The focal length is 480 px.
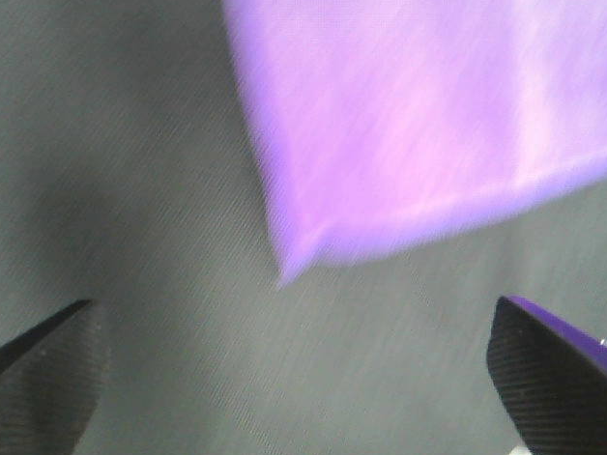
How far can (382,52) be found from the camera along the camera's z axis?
20.8 cm

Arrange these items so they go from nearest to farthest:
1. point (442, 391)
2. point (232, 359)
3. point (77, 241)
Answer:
point (77, 241) < point (232, 359) < point (442, 391)

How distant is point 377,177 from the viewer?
0.22 m

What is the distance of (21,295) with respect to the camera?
178 millimetres

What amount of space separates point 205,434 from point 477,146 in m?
0.19

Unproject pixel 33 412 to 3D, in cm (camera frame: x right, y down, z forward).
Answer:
(-5.0, 3.4, 9.0)

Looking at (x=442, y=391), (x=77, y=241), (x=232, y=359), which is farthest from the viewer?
(x=442, y=391)

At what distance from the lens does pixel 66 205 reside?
0.580 ft

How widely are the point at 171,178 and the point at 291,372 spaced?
10.6 centimetres

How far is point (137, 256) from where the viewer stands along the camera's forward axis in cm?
19.0

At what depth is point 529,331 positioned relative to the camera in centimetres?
10.5

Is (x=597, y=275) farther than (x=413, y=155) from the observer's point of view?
Yes

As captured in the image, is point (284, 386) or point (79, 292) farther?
point (284, 386)

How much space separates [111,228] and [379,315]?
13.1 centimetres

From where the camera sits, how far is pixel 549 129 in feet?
0.82

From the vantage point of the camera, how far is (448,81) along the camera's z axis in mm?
223

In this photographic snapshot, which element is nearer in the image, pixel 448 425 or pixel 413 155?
pixel 413 155

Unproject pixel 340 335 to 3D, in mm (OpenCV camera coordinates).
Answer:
(18, 52, 232)

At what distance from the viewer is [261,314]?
0.704 feet

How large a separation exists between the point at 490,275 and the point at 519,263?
0.065ft

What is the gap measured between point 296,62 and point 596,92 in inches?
6.76

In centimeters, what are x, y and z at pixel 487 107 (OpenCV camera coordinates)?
(9.0, -5.9, 23.4)

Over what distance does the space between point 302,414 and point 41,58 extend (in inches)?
7.36
